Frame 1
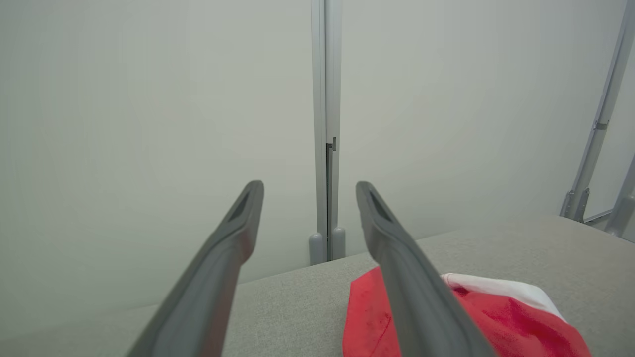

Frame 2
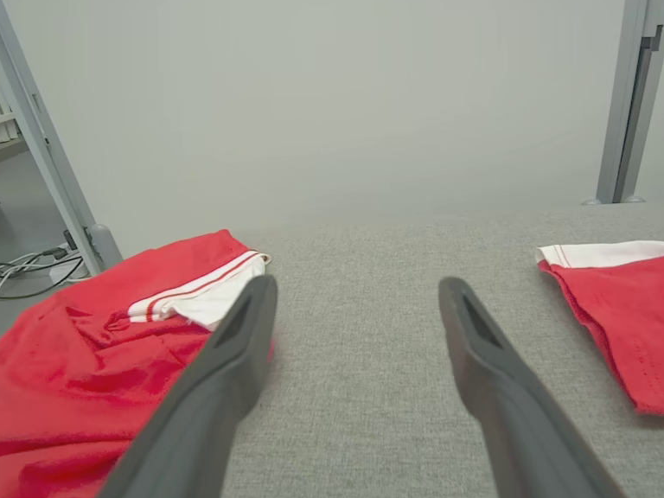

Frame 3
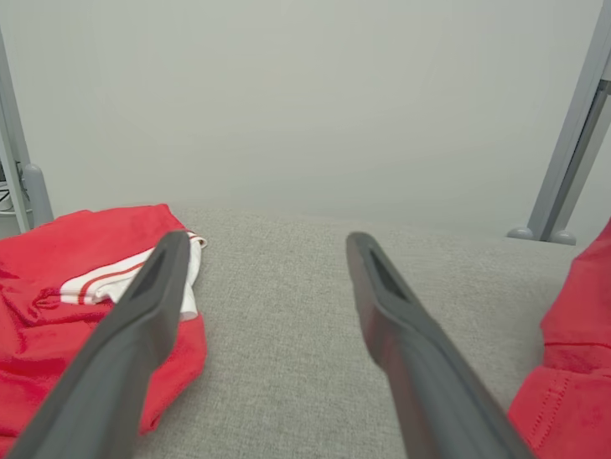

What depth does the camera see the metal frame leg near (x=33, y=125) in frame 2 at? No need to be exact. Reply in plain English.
34 inches, roughly.
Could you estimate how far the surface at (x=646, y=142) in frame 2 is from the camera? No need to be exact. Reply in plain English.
Close to 24 inches.
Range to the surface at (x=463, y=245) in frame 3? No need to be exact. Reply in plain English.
I'd estimate 16 inches.
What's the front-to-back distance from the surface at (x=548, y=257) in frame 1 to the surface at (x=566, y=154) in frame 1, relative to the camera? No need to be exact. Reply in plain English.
Estimated 20 inches.
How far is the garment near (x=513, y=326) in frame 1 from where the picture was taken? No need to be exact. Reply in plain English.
It's roughly 7 inches from the lens.
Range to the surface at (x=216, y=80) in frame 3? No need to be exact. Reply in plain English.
Approximately 26 inches.
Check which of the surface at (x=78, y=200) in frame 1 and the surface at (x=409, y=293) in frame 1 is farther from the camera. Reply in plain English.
the surface at (x=78, y=200) in frame 1
